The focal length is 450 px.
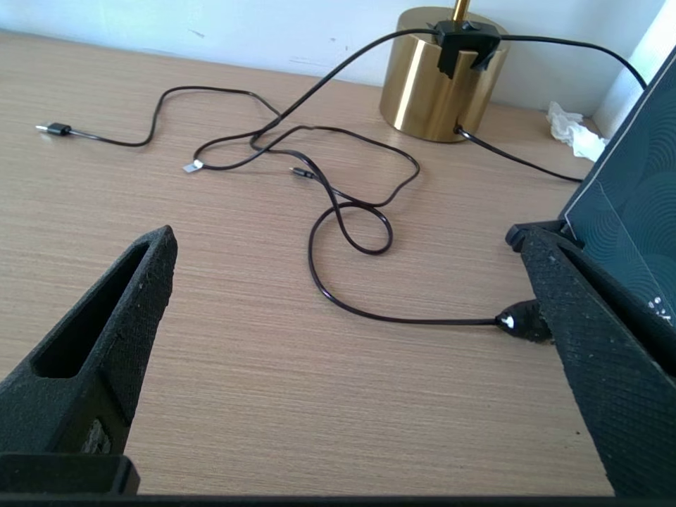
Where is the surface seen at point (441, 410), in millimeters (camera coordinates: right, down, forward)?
(67, 102, 299)

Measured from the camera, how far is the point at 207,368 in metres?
0.289

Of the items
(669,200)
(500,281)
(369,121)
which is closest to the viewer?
(669,200)

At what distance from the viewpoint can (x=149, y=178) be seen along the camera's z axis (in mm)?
398

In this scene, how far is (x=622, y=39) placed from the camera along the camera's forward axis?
0.527 m

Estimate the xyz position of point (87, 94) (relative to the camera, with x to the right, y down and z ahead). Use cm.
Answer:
(-26.7, -16.9, 46.7)

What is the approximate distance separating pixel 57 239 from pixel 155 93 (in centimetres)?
22.5

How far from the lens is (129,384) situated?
8.6 cm

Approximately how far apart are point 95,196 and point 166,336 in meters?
0.157

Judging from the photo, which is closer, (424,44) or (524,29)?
(424,44)

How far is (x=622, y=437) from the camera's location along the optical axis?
0.273 ft

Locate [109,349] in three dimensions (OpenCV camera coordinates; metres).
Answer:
(-0.040, 0.017, 0.077)

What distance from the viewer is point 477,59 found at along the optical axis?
43.5cm

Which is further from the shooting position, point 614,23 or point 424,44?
point 614,23

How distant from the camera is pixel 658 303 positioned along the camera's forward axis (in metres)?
0.316

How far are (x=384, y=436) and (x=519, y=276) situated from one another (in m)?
0.193

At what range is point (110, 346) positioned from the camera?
3.05 inches

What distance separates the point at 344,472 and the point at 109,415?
21.2cm

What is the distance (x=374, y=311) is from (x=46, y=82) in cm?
43.0

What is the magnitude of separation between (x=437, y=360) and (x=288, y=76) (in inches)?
15.65

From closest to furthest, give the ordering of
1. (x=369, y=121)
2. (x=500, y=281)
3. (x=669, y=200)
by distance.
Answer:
(x=669, y=200) < (x=500, y=281) < (x=369, y=121)

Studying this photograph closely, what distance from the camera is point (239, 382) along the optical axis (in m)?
0.287

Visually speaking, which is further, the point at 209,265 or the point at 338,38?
the point at 338,38
